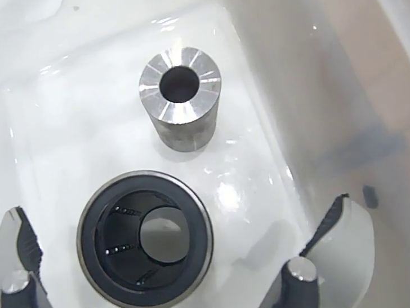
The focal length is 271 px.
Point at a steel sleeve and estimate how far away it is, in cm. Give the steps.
Location: (182, 100)
Endpoints: (139, 93), (218, 103)
Span in pixels = √((218 - 139)² + (103 - 93)²) = 80 px
Actual span ≈ 3.7 cm
Depth = focal length × actual span / span in pixels = 271 × 3.7 / 80 = 12.5 cm
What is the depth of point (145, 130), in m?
0.176
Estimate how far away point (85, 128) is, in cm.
18.2
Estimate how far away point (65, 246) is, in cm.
17.7
